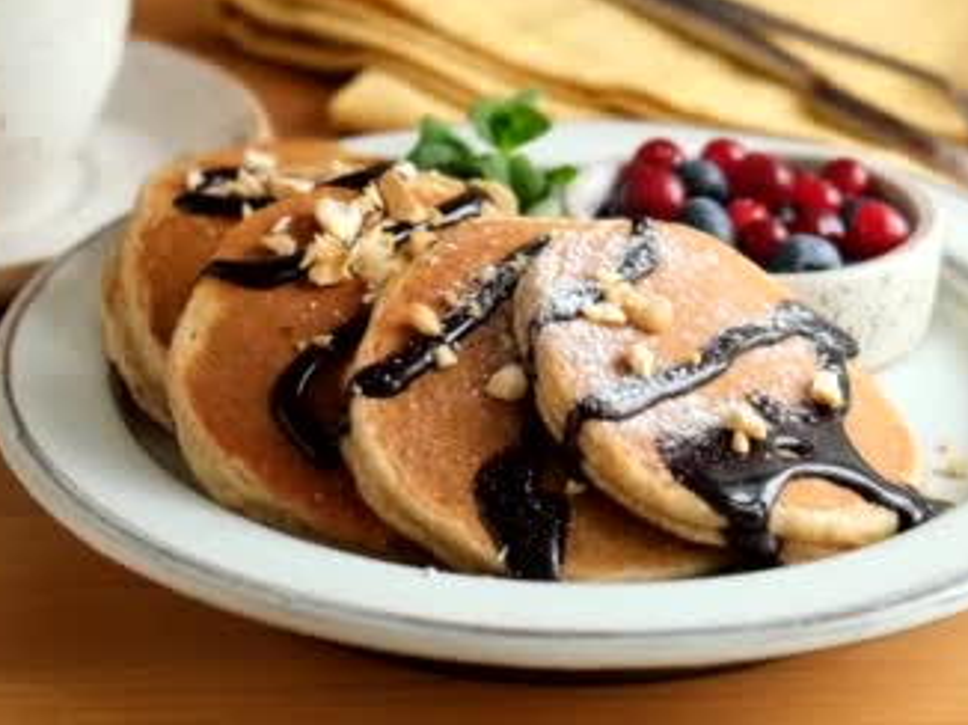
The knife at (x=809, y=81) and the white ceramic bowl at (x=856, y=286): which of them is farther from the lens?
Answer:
the knife
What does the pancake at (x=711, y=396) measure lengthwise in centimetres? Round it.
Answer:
9 centimeters
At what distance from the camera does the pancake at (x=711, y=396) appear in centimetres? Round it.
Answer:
78 centimeters
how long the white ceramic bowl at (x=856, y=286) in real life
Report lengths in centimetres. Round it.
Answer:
9 centimeters
